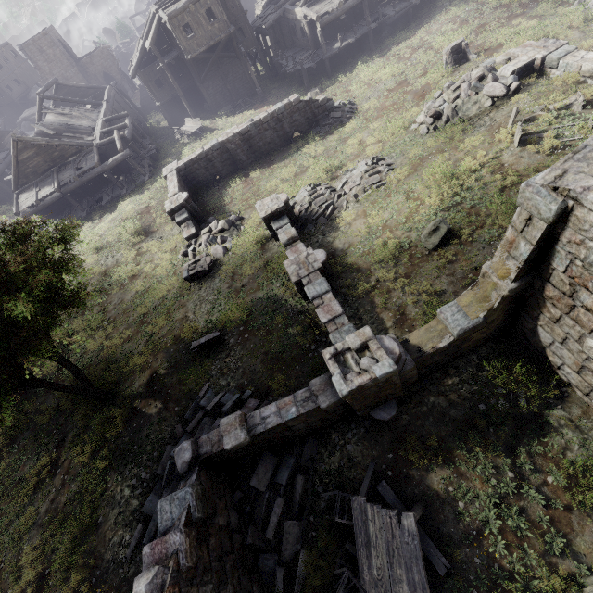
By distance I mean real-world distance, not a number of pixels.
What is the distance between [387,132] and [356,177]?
3.93 meters

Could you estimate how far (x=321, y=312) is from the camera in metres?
10.0

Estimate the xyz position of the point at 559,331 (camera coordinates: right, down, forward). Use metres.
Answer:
(5.50, 0.73, 6.21)

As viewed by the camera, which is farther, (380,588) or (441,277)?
(441,277)

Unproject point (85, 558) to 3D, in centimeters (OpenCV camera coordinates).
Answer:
(-626, 777, 880)

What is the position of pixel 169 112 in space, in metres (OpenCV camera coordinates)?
(-15.11, -21.81, 35.16)

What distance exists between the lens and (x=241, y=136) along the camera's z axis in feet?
68.1

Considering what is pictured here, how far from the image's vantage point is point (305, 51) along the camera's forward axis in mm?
28828

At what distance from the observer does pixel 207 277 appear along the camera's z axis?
50.8ft

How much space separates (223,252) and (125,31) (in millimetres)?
102830

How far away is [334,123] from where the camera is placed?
21438 millimetres

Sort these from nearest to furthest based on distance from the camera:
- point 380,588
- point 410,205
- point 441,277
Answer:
point 380,588 → point 441,277 → point 410,205

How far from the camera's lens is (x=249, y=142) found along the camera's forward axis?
21422 mm

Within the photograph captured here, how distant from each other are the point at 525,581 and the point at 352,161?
1773cm

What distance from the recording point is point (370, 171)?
15344mm

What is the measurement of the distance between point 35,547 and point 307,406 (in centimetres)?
1051

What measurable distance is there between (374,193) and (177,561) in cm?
1474

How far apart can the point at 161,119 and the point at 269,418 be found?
45.2 metres

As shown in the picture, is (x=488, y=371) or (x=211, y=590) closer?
(x=211, y=590)

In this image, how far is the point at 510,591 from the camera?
557 cm

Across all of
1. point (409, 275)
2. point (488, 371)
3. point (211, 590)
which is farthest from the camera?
point (409, 275)

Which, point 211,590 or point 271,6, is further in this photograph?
point 271,6

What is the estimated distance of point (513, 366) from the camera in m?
7.19
